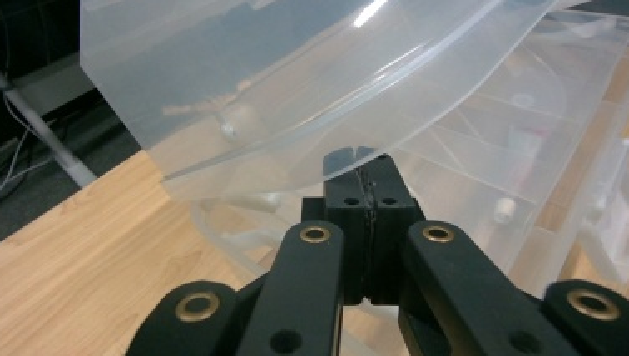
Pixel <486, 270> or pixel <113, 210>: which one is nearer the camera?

Pixel <486, 270>

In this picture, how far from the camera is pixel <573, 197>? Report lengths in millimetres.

Approximately 298 millimetres

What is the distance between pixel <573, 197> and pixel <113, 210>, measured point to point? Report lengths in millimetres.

Approximately 428 millimetres

